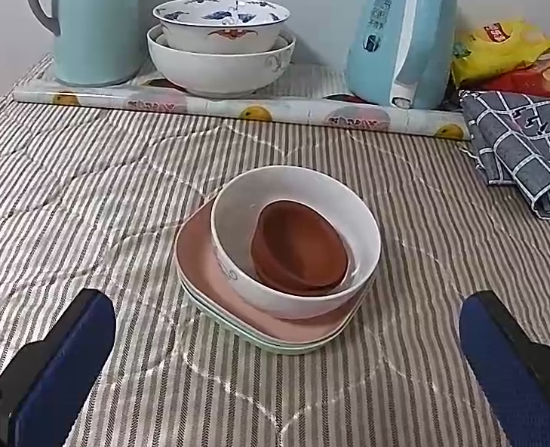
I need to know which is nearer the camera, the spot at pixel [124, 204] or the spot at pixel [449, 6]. Looks like the spot at pixel [124, 204].
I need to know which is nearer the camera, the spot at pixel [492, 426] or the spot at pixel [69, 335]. Looks like the spot at pixel [69, 335].
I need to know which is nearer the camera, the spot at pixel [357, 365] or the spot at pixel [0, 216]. Looks like the spot at pixel [357, 365].
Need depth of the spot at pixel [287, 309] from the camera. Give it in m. I'd say 0.300 m.
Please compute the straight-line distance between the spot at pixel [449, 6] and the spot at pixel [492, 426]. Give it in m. About 0.484 m.
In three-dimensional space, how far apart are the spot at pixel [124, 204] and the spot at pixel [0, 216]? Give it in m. Straight line: 0.130 m.
